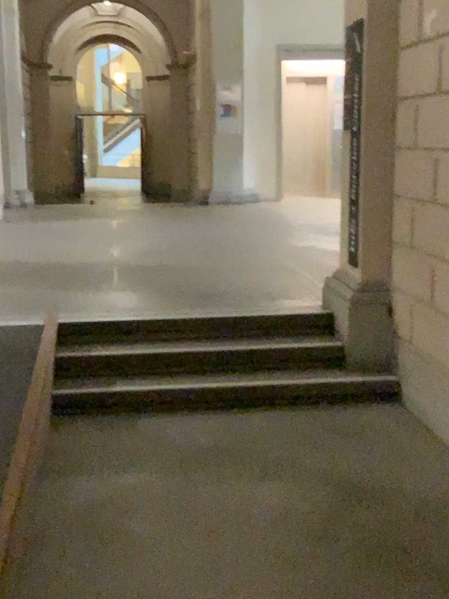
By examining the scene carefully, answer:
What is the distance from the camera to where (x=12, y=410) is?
421 cm

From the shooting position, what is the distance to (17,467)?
12.0 ft

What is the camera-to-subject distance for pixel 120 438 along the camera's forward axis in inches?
183

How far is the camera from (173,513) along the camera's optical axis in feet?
12.2

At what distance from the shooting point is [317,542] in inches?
136

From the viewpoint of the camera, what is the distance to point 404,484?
4.02m

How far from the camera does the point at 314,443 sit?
15.1 feet

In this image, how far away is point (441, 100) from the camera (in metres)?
4.42

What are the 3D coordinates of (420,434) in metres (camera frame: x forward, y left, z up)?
(4.76, -1.05, -0.73)

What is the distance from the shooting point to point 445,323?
4508 mm
